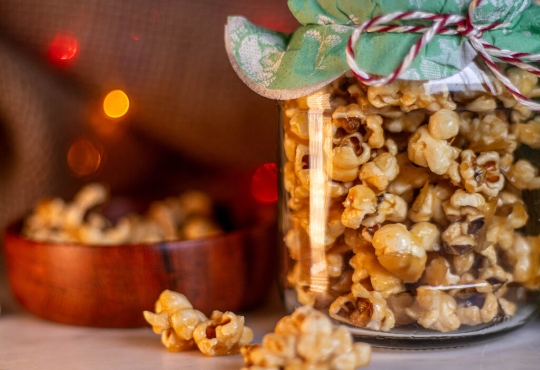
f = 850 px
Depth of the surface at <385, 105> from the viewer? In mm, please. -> About 376 mm
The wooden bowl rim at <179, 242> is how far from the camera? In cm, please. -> About 43.2 cm
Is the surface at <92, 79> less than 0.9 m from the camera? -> Yes
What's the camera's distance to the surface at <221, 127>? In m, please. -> About 0.528 m
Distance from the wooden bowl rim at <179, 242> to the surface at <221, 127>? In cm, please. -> About 11.7 cm
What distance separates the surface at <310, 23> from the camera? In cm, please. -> About 39.3 cm
